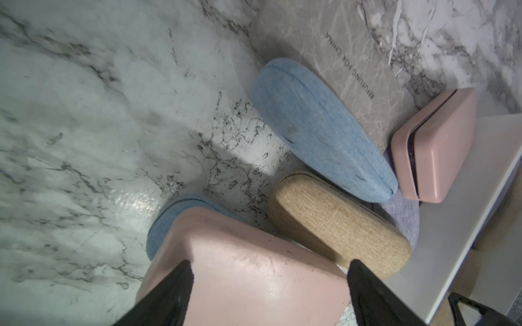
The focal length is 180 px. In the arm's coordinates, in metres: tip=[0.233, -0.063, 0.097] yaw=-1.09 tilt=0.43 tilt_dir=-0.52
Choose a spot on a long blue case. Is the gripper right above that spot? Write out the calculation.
Long blue case: pixel (319, 127)
Spot straight below the gripper: (253, 243)
Gap right in the image ≈ 0.050 m
Gap up in the image ≈ 0.066 m
Image right, in the arm's axes = (cos(yaw), sin(yaw)) = (cos(-1.09), sin(-1.09)) = (0.462, -0.887)
Image up, in the arm's axes = (-sin(yaw), cos(yaw)) = (0.887, 0.462)
Move = gap right × image right + gap up × image up = 0.050 × (0.462, -0.887) + 0.066 × (0.887, 0.462) = (0.082, -0.014) m
Target = tip + move = (0.233, -0.063) + (0.082, -0.014) = (0.315, -0.077) m
Length of the move = √(0.082² + (-0.014)²) = 0.083 m
Lined up (within 0.02 m)? 0.083 ≥ 0.02, so no
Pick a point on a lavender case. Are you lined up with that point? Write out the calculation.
Lavender case: pixel (404, 217)
Spot straight below the gripper: (253, 243)
Gap right in the image ≈ 0.183 m
Gap up in the image ≈ -0.030 m, after correcting for the viewing angle (in raw pixels, the point is above the landing spot)
Image right, in the arm's axes = (cos(yaw), sin(yaw)) = (cos(-1.09), sin(-1.09)) = (0.462, -0.887)
Image up, in the arm's axes = (-sin(yaw), cos(yaw)) = (0.887, 0.462)
Move = gap right × image right + gap up × image up = 0.183 × (0.462, -0.887) + (-0.030) × (0.887, 0.462) = (0.058, -0.176) m
Target = tip + move = (0.233, -0.063) + (0.058, -0.176) = (0.291, -0.239) m
Length of the move = √(0.058² + (-0.176)²) = 0.185 m
Lined up (within 0.02 m)? 0.185 ≥ 0.02, so no
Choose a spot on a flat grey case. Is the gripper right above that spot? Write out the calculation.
Flat grey case: pixel (338, 56)
Spot straight below the gripper: (253, 243)
Gap right in the image ≈ 0.081 m
Gap up in the image ≈ 0.114 m
Image right, in the arm's axes = (cos(yaw), sin(yaw)) = (cos(-1.09), sin(-1.09)) = (0.462, -0.887)
Image up, in the arm's axes = (-sin(yaw), cos(yaw)) = (0.887, 0.462)
Move = gap right × image right + gap up × image up = 0.081 × (0.462, -0.887) + 0.114 × (0.887, 0.462) = (0.139, -0.019) m
Target = tip + move = (0.233, -0.063) + (0.139, -0.019) = (0.372, -0.082) m
Length of the move = √(0.139² + (-0.019)²) = 0.140 m
Lined up (within 0.02 m)? 0.140 ≥ 0.02, so no
